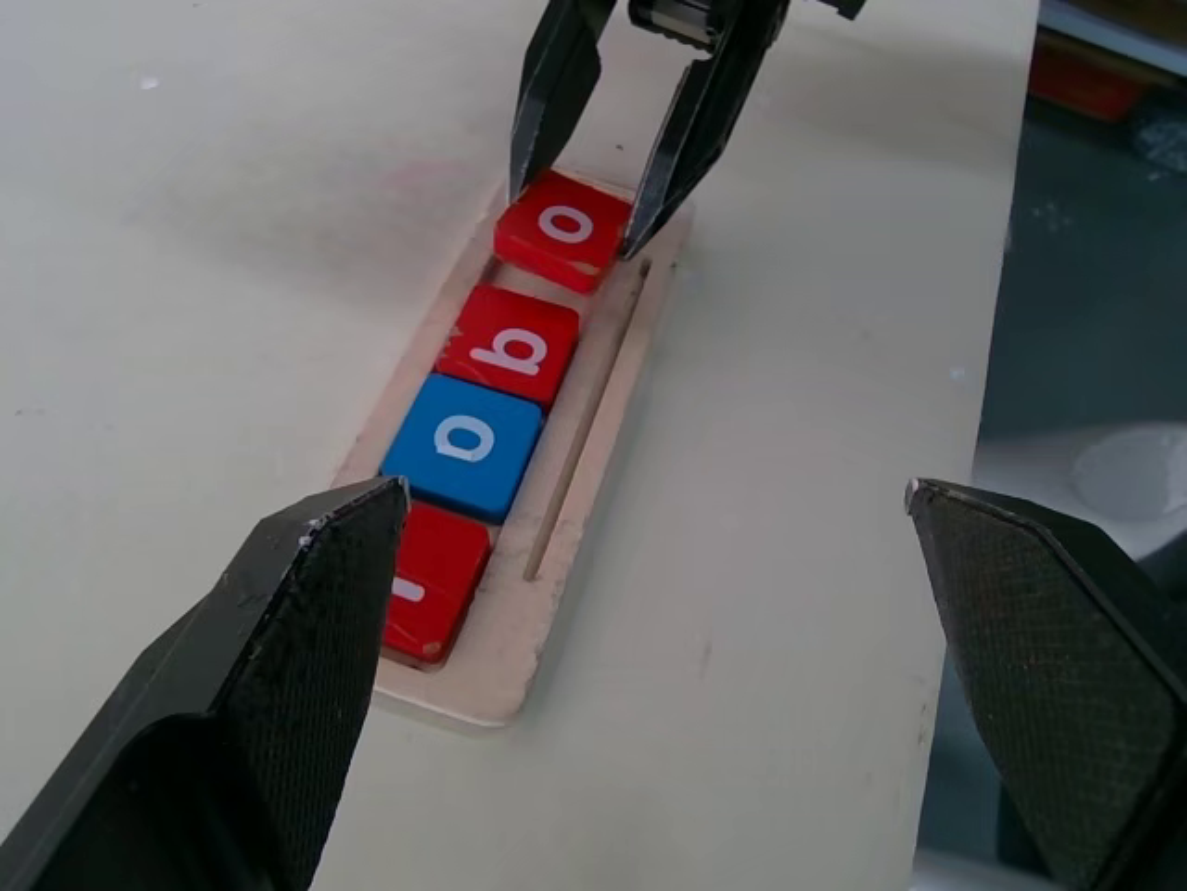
required jaw opening for the red tile seen at (562, 231) - 30 millimetres.
the red tile seen at (562, 231) range from camera - 190 millimetres.
